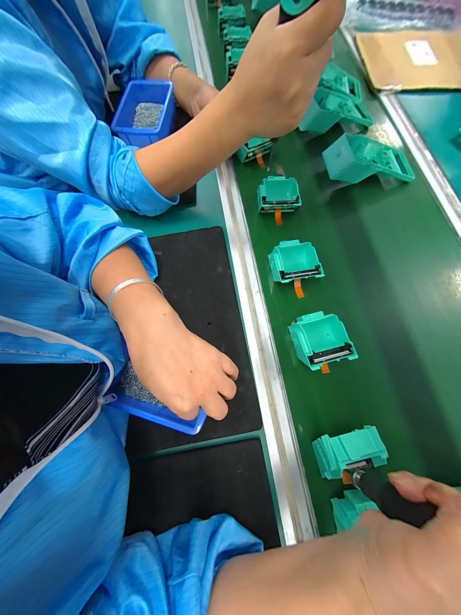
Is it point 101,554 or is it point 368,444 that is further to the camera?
point 368,444

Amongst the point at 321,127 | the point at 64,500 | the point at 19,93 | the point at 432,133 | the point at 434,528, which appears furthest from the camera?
the point at 432,133

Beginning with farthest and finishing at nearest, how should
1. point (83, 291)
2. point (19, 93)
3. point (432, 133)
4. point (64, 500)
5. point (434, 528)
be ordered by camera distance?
point (432, 133) > point (19, 93) > point (83, 291) > point (64, 500) > point (434, 528)

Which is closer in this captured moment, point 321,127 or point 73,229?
point 73,229

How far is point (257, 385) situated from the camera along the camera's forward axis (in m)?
0.300

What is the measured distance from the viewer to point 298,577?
0.550 feet

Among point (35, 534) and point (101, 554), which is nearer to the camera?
point (35, 534)

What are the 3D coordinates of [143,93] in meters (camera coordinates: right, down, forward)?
(-0.190, -0.466, 0.425)

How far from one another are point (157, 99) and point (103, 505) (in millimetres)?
690

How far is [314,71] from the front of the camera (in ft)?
0.639

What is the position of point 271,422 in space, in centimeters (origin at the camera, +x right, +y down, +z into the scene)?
(5.9, 16.8, 28.6)

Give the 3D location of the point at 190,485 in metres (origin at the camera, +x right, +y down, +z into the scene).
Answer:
(-0.053, 0.238, 0.261)

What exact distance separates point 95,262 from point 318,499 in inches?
16.84

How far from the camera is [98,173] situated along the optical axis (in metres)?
0.308

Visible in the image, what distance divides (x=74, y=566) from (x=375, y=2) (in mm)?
1375

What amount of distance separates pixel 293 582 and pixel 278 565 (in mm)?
18

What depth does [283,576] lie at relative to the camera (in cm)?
17.2

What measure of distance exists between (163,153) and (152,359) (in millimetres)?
308

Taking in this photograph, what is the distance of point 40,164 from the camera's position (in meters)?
0.298

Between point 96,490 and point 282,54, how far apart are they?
440 mm

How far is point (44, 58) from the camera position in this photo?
0.820 feet

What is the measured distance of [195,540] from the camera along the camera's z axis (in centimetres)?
19.5

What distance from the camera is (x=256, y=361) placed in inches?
12.15
